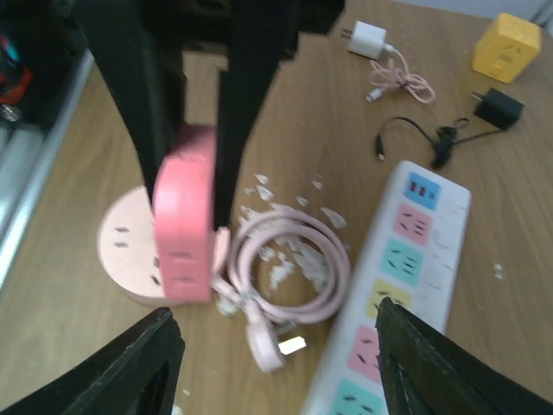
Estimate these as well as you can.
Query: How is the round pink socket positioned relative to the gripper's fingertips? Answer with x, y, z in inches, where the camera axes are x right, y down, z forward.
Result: [-4.5, 0.1, 6.3]
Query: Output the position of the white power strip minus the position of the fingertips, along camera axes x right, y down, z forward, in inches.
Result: [4.4, 0.6, 7.7]
